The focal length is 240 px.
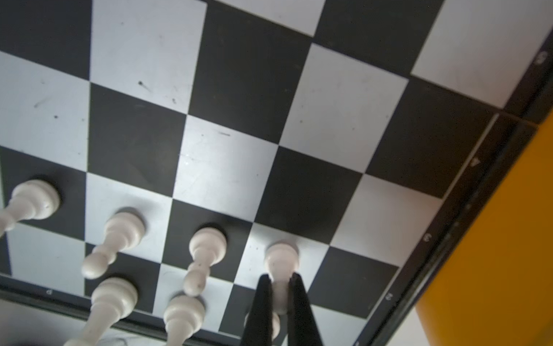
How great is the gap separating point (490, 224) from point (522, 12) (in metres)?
0.07

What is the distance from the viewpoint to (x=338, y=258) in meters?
0.12

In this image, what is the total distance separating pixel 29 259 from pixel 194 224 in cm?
8.6

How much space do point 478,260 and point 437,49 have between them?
0.08 meters

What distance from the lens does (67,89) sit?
86mm

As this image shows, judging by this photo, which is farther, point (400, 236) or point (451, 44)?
point (400, 236)

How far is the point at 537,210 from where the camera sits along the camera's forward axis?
80mm

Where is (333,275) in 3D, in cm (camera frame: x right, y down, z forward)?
(2.7, 4.4, 12.0)

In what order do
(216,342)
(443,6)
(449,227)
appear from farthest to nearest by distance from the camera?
(216,342)
(449,227)
(443,6)

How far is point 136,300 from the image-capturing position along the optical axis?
12.9cm

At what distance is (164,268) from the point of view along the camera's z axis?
121 mm

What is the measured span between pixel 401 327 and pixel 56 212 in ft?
0.66

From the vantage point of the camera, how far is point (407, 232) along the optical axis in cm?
10.8

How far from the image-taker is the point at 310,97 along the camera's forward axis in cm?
8.5

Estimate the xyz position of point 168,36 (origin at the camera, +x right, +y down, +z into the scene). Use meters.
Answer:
(-0.036, -0.043, 0.078)

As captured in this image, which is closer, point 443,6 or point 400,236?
point 443,6

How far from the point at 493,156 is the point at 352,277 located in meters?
0.07

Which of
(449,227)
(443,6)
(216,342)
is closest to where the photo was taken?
(443,6)

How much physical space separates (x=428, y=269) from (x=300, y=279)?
65 mm

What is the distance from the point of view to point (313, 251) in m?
0.11

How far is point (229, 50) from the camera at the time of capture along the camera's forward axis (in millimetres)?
79

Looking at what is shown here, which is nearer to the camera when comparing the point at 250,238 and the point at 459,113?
the point at 459,113

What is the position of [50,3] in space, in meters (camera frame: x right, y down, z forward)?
(-0.074, -0.052, 0.075)
